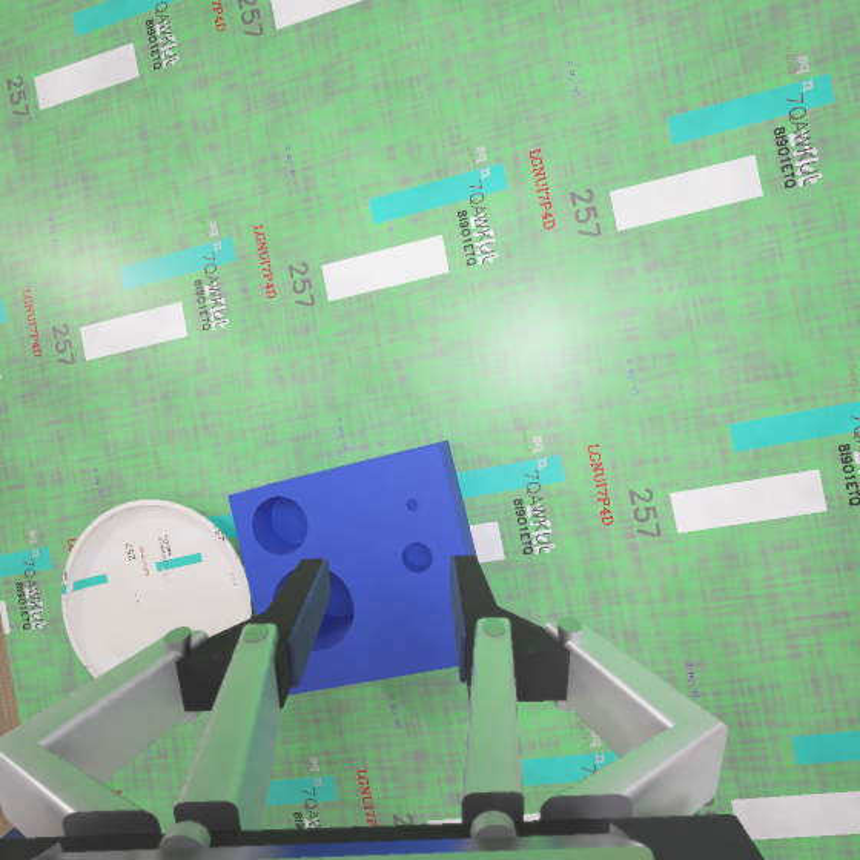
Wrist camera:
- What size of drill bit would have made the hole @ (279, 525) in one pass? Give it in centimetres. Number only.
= 3.2
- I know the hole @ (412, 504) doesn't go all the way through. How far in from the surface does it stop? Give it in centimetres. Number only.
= 0.3
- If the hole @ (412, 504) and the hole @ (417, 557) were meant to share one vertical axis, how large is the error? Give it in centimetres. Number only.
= 2.7
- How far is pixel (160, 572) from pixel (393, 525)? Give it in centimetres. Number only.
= 19.3
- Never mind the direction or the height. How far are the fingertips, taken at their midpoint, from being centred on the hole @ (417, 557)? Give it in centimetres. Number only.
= 2.7
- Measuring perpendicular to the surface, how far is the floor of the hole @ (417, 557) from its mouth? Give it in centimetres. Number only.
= 1.0
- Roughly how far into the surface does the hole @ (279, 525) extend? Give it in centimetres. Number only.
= 2.0
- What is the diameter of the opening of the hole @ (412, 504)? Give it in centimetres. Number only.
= 0.6
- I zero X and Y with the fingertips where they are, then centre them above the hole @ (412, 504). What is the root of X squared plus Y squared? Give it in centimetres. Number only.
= 1.0
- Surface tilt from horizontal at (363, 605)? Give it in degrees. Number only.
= 0
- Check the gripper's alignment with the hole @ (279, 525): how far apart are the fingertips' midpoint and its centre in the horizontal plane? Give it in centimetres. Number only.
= 8.2
